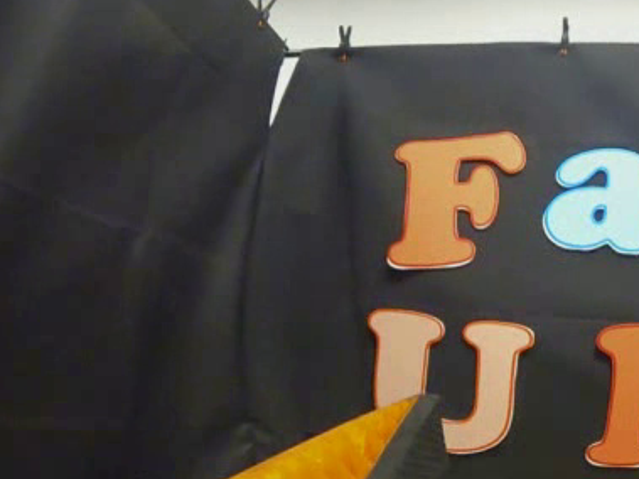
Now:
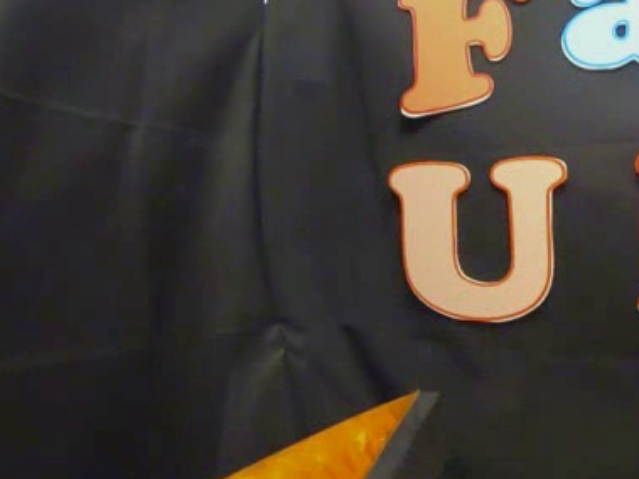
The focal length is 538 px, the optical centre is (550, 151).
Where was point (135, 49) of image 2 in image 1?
[147, 163]
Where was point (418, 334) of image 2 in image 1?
hidden
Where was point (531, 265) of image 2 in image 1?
[493, 412]
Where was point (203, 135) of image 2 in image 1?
[198, 251]
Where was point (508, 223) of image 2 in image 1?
[475, 375]
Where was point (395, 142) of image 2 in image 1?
[378, 288]
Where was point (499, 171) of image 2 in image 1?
[472, 330]
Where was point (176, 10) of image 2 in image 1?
[189, 128]
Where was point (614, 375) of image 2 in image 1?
out of view
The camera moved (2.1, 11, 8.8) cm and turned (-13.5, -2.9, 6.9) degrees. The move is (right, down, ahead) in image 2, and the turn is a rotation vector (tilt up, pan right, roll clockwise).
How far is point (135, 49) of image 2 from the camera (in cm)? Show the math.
In image 1: (147, 163)
Lens distortion: too large to triangulate
Estimated depth: about 64.4 cm
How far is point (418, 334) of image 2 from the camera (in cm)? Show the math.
In image 1: hidden, so can't triangulate
Estimated depth: about 89.5 cm
